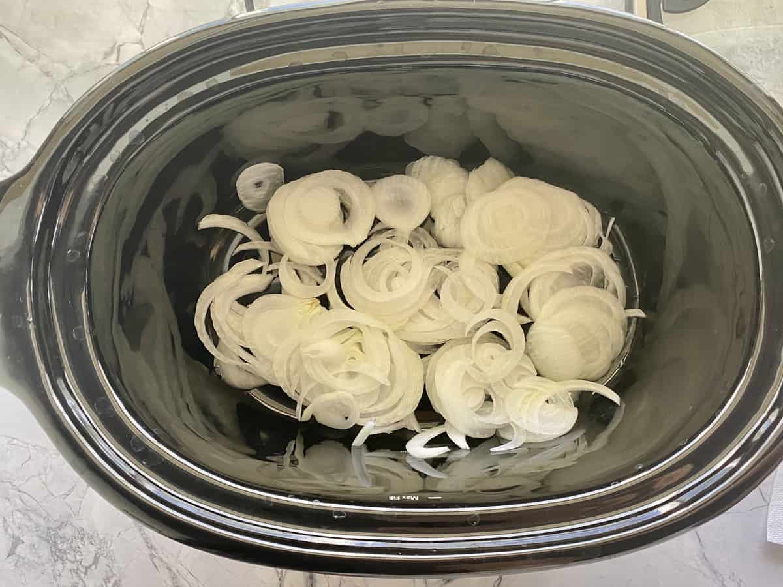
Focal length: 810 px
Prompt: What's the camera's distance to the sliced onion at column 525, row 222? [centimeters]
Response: 38.9

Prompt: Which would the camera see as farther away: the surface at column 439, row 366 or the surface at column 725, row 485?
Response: surface at column 439, row 366

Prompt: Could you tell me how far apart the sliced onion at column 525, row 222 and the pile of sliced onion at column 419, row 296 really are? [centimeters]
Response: 6.2

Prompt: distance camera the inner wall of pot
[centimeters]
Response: 37.9

